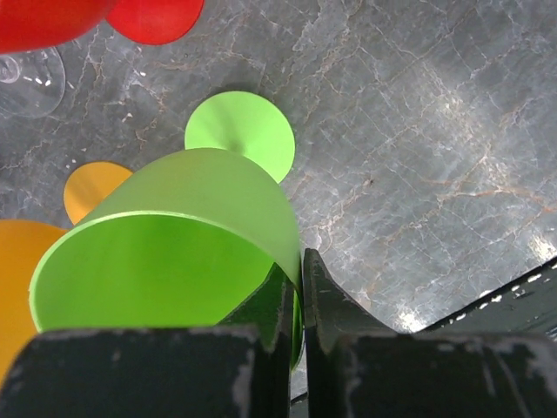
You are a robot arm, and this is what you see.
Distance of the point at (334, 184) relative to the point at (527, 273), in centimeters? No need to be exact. 18
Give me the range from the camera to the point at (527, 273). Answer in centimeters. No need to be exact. 29
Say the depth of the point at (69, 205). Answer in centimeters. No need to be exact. 31
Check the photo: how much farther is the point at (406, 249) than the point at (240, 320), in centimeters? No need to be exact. 21
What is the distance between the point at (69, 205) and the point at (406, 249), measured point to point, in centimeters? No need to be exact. 27
